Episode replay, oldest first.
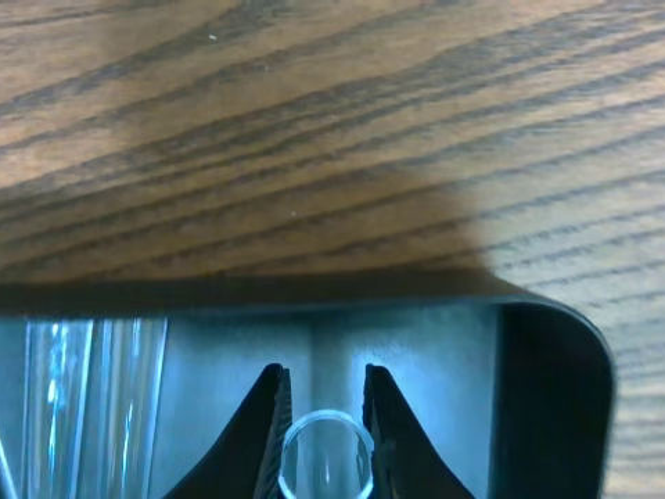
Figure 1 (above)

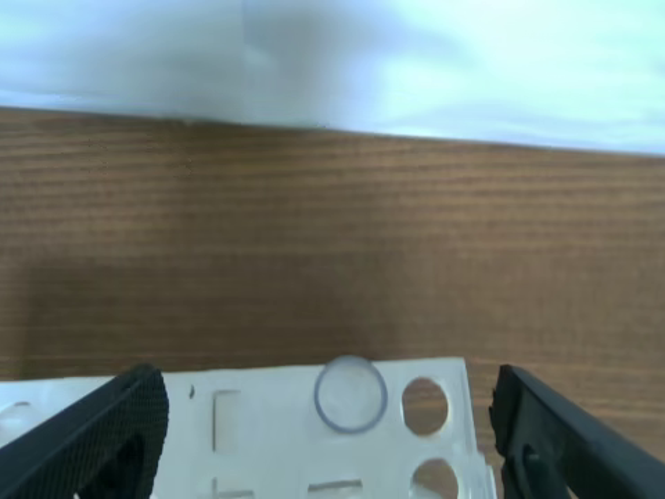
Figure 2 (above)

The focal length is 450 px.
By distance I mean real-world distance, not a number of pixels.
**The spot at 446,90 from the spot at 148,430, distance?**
Best guess: 220 millimeters.

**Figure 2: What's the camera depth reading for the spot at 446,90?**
Roughly 244 millimeters from the viewpoint.

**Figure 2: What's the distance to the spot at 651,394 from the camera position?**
The spot at 651,394 sits about 251 millimeters away.

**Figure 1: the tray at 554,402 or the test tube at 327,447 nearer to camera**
The tray is nearer the lens.

